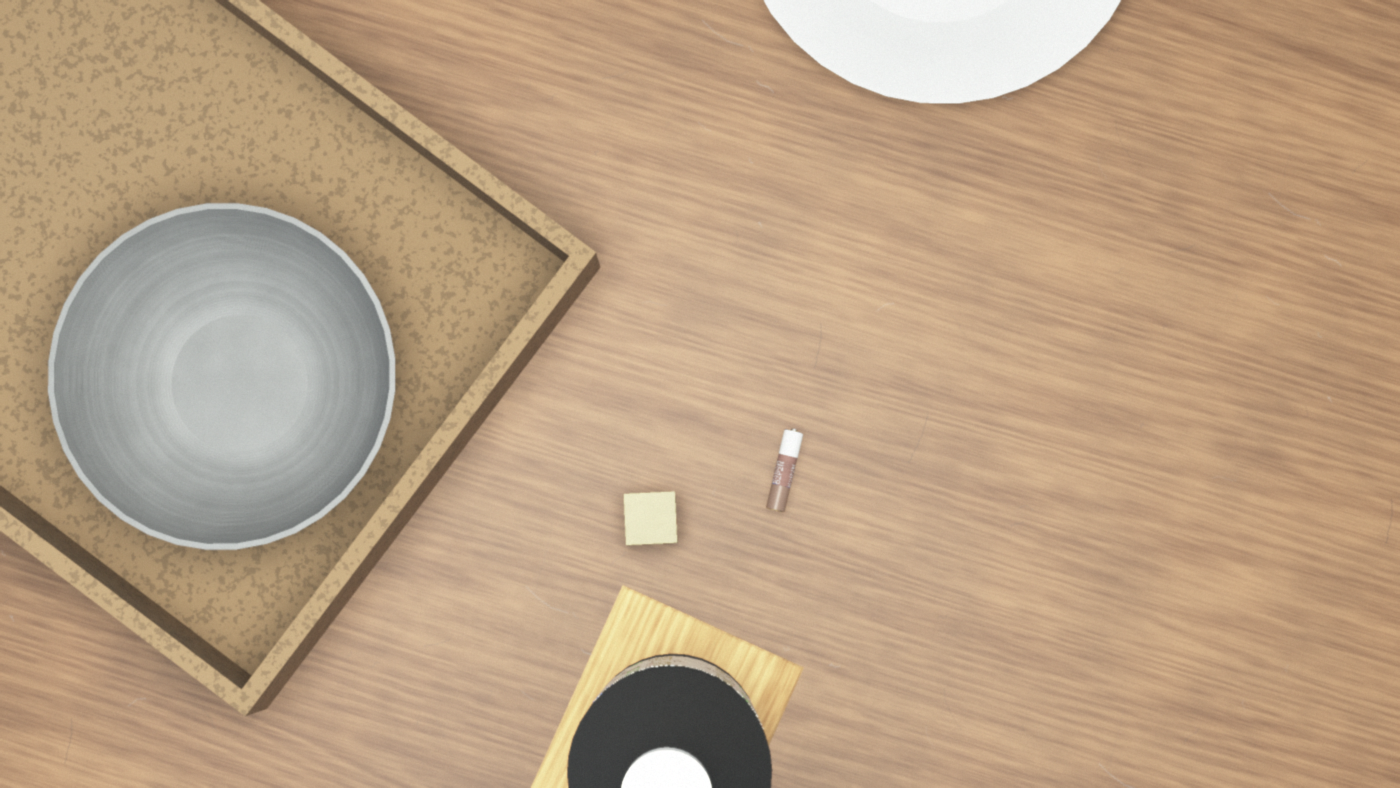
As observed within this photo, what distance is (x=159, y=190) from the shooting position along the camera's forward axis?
156.1 centimetres

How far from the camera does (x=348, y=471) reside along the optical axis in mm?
1508

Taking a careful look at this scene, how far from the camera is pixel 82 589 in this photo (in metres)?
1.48

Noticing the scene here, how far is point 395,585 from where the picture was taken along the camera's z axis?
5.089 ft

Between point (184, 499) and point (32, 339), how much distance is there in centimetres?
12.6

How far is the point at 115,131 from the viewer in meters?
1.56

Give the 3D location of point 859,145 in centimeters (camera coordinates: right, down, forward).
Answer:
(8.7, -13.6, 156.6)

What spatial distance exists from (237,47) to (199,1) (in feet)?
0.11

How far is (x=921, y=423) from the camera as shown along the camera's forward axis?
1.56 metres

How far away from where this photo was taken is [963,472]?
1555mm

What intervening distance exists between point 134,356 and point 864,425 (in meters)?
0.40

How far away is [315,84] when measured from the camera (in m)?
1.56

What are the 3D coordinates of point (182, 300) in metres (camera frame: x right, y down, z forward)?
(-0.280, -0.051, 1.547)

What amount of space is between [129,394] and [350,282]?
13.9 cm

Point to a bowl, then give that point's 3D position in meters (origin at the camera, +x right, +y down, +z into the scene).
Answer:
(221, 376), at (-0.259, -0.009, 1.551)
